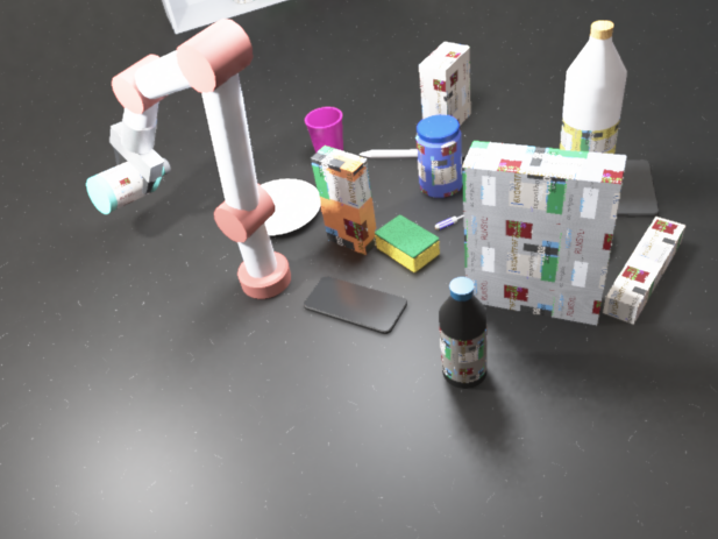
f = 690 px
Of the two, the cup located at x=327, y=133 and the sponge located at x=407, y=242, which one is farther back? -> the cup
Of the two, point x=645, y=48 and the box located at x=540, y=227, which one is farther back? -> point x=645, y=48
Of the two, point x=319, y=139 and point x=137, y=362, which one is farther back? -> point x=319, y=139
Of the two, point x=485, y=345 and point x=210, y=278, which one is farther back? -> point x=210, y=278
From the camera, how far is point x=624, y=356? -> 99.1cm
How far away does point x=491, y=303 sit from the point where this was shot? -> 108.3cm
what is distance between the cup located at x=327, y=133 and the sponge located at x=407, y=242 -> 32.0cm
